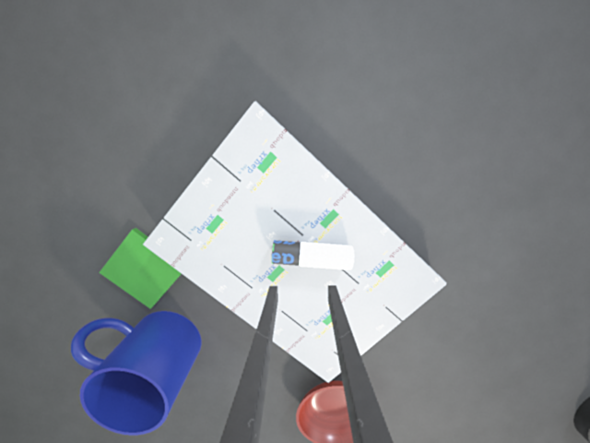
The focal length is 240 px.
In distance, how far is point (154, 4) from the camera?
0.668 feet

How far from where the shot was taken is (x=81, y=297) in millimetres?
279

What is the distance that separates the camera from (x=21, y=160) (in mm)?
239

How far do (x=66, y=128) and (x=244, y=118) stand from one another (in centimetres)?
17.7

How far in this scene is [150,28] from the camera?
0.208 metres

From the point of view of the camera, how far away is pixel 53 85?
221 mm

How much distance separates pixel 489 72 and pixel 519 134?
0.064m

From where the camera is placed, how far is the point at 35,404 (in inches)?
12.72

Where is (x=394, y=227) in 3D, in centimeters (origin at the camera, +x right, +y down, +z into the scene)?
(10.2, 0.6, 25.3)

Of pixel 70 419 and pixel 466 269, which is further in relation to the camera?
pixel 70 419

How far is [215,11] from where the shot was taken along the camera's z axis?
205 millimetres

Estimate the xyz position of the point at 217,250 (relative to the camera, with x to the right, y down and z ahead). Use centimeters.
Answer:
(-7.3, 2.7, 22.9)

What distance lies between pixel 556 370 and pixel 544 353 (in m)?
0.034

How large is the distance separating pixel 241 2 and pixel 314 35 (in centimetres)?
6.6

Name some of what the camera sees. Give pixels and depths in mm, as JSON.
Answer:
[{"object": "bowl", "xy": [324, 414], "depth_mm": 317}, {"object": "mug", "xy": [145, 355], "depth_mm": 224}, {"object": "book", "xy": [292, 207], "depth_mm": 217}, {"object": "battery", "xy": [312, 255], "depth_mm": 208}, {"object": "tile", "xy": [139, 269], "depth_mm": 262}]

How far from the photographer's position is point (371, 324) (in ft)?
0.817

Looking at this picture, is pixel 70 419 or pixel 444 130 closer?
pixel 444 130

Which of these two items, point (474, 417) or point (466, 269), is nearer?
point (466, 269)
